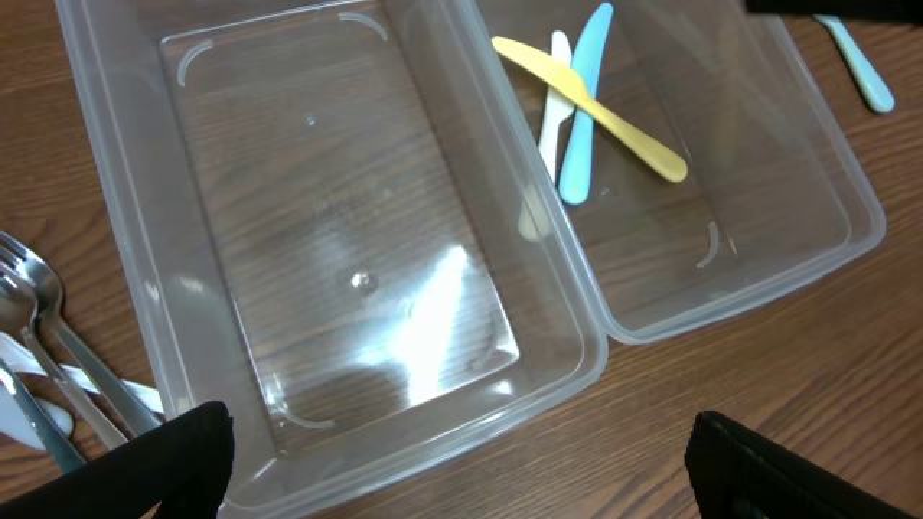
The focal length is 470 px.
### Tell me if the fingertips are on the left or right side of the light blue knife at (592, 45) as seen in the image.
Left.

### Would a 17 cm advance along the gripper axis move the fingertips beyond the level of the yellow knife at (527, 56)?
No.

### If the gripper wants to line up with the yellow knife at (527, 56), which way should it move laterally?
Right.

